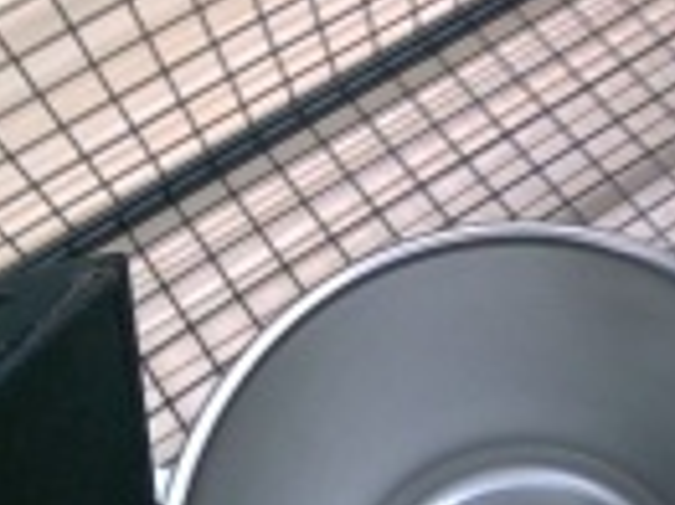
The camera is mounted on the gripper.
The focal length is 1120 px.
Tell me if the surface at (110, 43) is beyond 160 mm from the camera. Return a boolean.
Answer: true
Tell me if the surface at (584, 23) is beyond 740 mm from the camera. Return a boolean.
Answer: false
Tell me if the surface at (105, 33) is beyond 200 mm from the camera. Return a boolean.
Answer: true
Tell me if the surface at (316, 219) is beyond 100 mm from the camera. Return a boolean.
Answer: true
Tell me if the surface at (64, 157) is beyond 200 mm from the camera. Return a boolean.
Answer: true
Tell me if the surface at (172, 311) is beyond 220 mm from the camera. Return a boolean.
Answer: true
